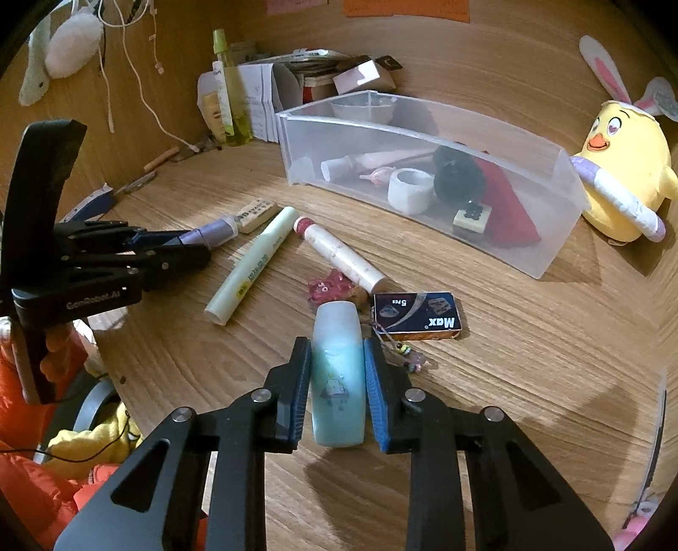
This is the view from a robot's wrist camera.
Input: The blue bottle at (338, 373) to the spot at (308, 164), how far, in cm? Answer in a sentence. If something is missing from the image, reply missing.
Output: The direct distance between the blue bottle at (338, 373) and the spot at (308, 164) works out to 19.8 cm.
